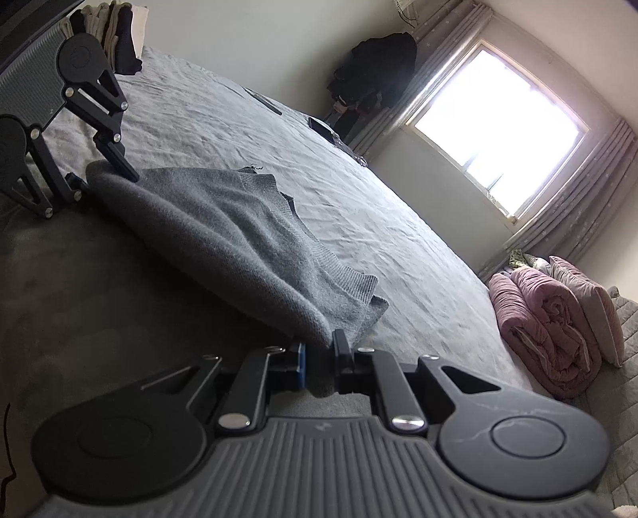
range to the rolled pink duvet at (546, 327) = 81.4 cm
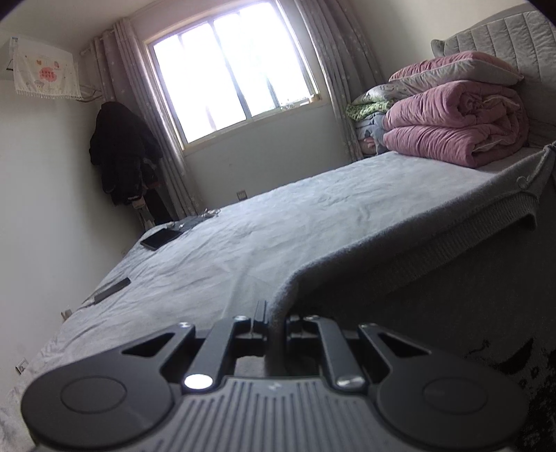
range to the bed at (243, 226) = 90.9 cm
